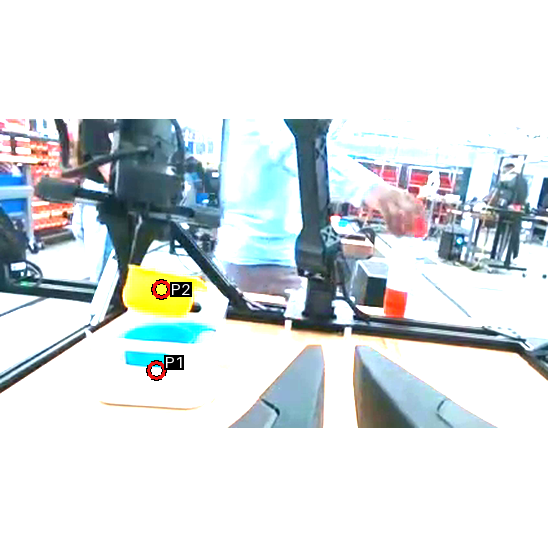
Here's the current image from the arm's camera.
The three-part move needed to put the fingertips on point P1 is 6.3 inches to the left, 6.6 inches down and 11.2 inches forward.
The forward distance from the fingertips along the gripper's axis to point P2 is 12.7 inches.
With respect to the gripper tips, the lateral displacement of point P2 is 6.2 inches to the left.
